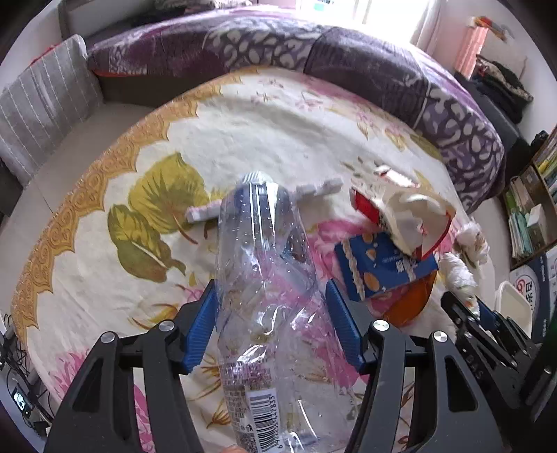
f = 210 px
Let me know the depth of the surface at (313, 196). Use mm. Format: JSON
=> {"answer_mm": 214}
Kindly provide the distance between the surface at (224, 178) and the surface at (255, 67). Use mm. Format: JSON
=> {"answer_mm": 343}
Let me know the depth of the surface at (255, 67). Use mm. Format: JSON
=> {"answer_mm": 372}
